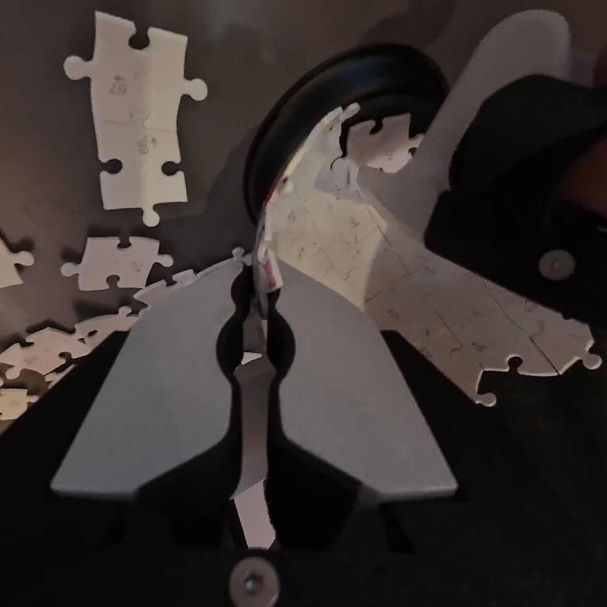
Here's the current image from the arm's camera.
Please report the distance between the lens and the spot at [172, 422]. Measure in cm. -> Somewhere near 7.2 centimeters.
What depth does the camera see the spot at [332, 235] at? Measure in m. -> 0.184 meters or so.
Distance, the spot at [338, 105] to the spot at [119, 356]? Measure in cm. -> I'd say 10.9 centimeters.
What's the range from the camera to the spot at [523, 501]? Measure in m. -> That's 0.067 meters.
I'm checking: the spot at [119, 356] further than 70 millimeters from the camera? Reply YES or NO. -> YES
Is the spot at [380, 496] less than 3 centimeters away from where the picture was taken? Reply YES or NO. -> NO
